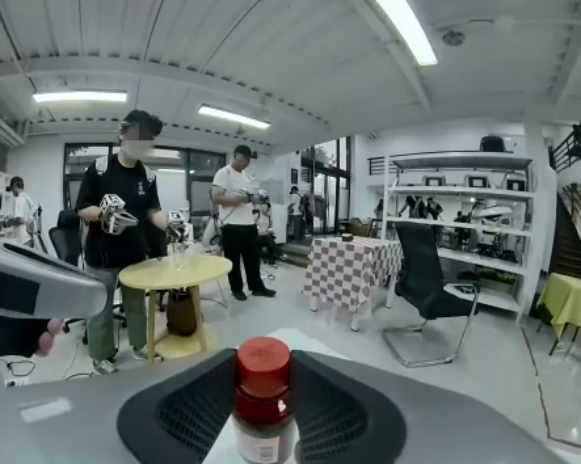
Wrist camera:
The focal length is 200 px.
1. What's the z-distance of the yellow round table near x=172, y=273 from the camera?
roughly 82.1 cm
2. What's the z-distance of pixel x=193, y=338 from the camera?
roughly 98.9 cm
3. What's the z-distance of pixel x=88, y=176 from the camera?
roughly 64.6 cm
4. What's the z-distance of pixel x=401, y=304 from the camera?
roughly 218.0 cm
